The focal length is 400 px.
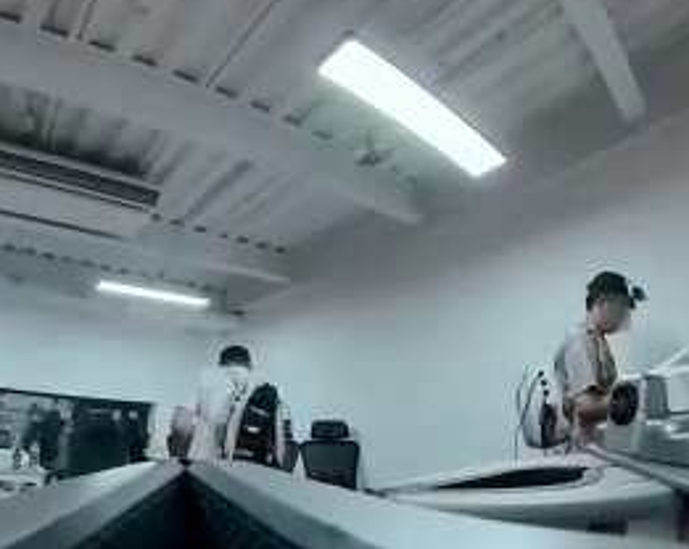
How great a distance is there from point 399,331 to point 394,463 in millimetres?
1113

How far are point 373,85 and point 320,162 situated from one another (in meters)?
1.148

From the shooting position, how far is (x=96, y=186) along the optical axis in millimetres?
2268

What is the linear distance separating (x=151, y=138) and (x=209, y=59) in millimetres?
809

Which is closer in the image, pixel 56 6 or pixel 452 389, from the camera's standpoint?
pixel 56 6

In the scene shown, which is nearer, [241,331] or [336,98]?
[336,98]

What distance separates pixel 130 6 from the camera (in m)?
1.490

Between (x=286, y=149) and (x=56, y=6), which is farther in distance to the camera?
(x=286, y=149)

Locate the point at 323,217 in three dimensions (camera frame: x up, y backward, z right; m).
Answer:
(0.545, -3.888, -0.189)

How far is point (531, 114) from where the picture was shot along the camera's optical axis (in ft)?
9.214

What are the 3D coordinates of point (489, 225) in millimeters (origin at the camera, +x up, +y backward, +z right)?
(355, -3128, 1094)

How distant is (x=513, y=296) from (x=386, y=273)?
1.128 meters

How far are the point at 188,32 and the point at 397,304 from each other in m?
2.672

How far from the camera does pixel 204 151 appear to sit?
268.0cm

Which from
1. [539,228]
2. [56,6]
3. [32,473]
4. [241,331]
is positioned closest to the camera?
[56,6]

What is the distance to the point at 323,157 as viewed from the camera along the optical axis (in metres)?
2.696

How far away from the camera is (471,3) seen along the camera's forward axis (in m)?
1.899

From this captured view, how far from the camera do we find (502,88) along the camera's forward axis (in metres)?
2.529

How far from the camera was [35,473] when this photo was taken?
192.2 centimetres

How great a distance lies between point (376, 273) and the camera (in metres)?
3.778

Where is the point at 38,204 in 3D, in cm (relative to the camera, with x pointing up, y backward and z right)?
(53.6, -227.8, -218.2)

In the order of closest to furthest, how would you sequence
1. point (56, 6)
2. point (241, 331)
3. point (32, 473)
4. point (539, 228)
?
1. point (56, 6)
2. point (32, 473)
3. point (539, 228)
4. point (241, 331)

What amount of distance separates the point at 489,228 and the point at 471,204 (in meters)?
0.241
